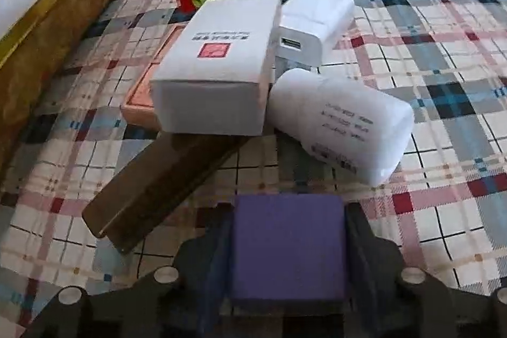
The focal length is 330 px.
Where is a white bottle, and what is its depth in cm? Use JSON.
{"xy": [346, 123], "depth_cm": 11.6}
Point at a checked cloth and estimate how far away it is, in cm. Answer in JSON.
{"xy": [493, 198], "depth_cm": 11.7}
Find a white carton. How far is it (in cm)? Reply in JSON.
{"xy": [212, 82], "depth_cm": 10.9}
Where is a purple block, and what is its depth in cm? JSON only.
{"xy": [287, 238], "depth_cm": 10.2}
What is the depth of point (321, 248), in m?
0.10
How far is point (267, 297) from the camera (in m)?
0.09
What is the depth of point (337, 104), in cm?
11.9
